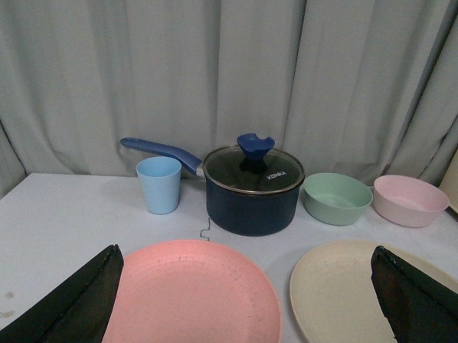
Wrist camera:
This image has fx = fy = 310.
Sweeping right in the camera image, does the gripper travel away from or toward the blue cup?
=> away from
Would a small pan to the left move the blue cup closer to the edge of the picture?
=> no
